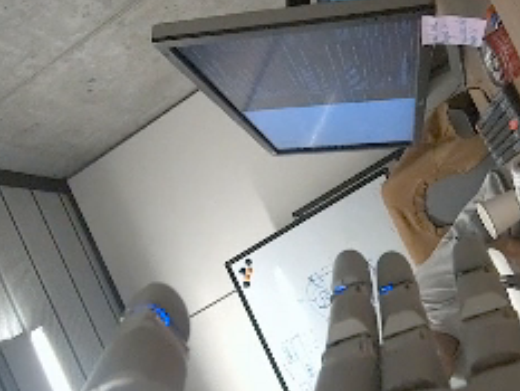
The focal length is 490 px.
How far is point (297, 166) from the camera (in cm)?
237.4
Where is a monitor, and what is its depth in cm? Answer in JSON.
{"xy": [313, 72], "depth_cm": 76.9}
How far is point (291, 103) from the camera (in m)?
0.91
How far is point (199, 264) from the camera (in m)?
2.45
